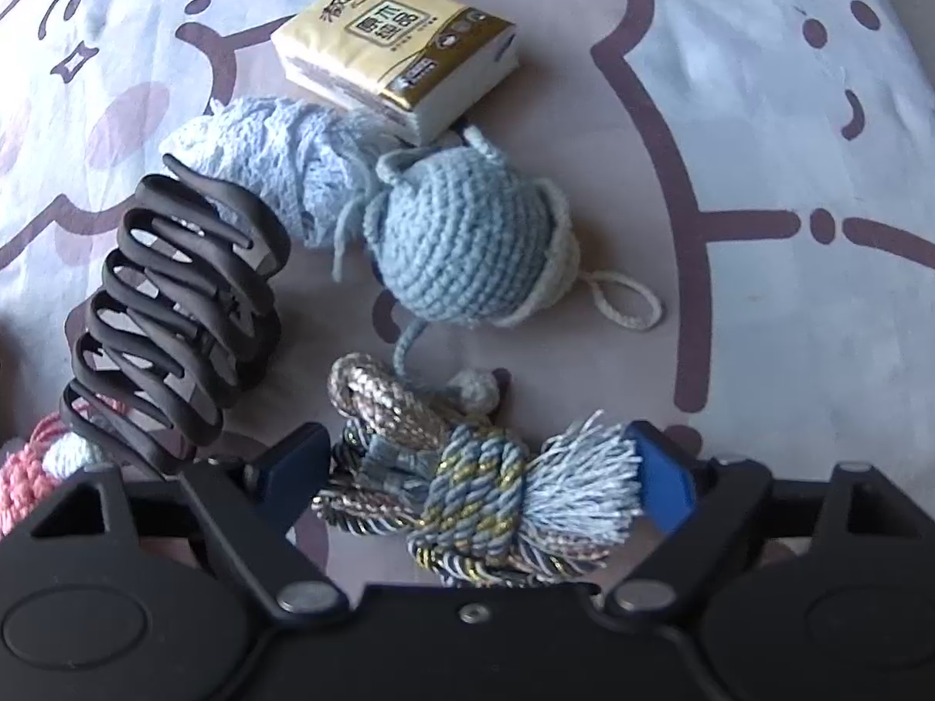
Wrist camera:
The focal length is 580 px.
depth to the blue crochet ball (centimetres) ... 14
true width of the blue crochet ball (centimetres) ... 5
